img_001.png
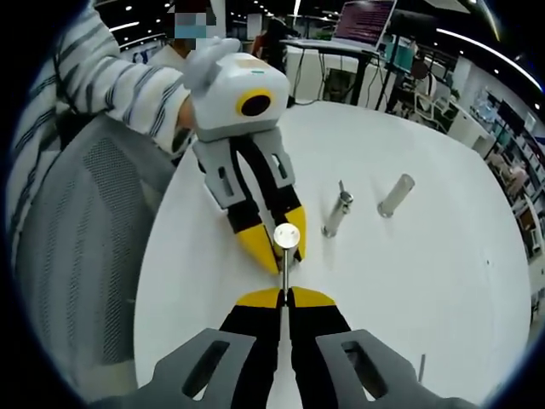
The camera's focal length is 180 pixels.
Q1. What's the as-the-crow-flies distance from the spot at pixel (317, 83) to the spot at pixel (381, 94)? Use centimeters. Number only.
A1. 67

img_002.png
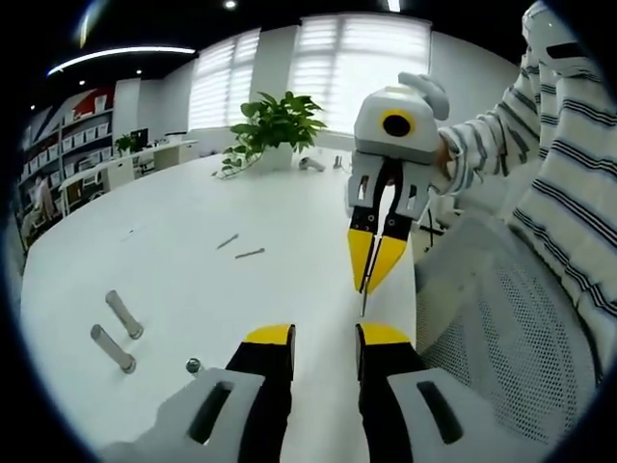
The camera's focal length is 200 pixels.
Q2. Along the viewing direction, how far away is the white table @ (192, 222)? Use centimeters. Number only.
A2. 39

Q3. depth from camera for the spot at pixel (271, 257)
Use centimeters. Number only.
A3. 33

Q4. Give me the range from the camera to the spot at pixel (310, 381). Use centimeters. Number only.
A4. 16

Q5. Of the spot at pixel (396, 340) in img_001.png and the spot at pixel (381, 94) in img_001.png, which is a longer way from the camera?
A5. spot at pixel (381, 94) in img_001.png

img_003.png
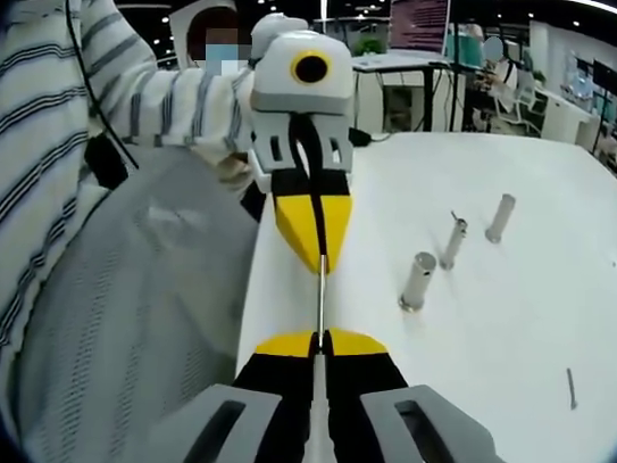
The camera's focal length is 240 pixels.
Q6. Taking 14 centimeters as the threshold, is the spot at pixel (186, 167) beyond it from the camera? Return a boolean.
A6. true

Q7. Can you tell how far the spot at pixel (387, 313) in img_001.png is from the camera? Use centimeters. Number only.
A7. 15

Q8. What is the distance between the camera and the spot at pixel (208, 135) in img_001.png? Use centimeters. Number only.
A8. 13

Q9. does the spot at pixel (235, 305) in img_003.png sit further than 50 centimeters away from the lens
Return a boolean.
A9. false

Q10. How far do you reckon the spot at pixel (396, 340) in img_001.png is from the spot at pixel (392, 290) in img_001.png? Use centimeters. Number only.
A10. 6

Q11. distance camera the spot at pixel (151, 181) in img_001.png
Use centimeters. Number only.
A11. 22

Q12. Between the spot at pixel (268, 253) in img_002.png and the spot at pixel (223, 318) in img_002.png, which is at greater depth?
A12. spot at pixel (268, 253) in img_002.png

